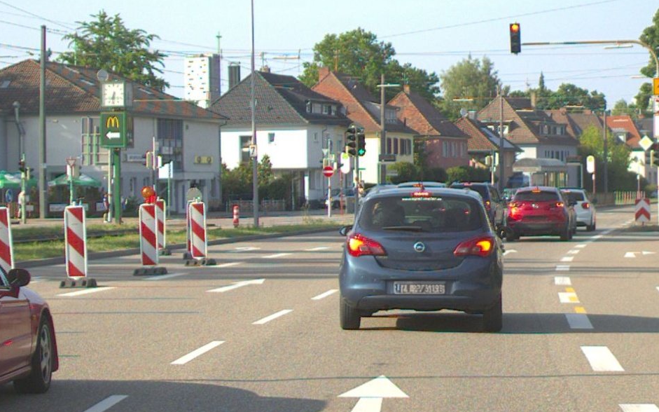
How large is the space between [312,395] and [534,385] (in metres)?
2.06

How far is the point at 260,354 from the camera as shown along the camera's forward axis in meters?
21.2

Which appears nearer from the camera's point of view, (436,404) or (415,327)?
(436,404)

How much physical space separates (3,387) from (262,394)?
9.50ft

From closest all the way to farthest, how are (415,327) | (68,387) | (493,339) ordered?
(68,387) → (493,339) → (415,327)

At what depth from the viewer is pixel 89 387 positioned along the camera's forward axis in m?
17.8

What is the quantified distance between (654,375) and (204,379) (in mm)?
3604

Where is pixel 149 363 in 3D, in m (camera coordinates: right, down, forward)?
(-1.49, 1.30, 19.94)

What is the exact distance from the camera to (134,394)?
55.8ft

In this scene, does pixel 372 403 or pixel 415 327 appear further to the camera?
pixel 415 327

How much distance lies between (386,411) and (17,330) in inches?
97.7

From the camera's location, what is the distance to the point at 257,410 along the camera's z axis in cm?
1603

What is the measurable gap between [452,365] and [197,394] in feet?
11.4

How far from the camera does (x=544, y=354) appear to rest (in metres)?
21.6

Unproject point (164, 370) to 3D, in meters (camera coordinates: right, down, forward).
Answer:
(-1.32, 1.31, 19.26)

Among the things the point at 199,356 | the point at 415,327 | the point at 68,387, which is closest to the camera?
the point at 68,387

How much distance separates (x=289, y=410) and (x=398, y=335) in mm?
8050

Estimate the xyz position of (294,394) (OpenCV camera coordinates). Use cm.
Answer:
(-25, 135, 1741)

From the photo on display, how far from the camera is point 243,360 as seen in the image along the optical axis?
2020 centimetres

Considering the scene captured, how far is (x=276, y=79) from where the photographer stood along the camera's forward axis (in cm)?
7577

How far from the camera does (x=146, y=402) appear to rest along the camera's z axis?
54.2ft

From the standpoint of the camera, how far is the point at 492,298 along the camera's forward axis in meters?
23.8

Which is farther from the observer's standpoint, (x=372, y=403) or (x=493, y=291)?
(x=493, y=291)
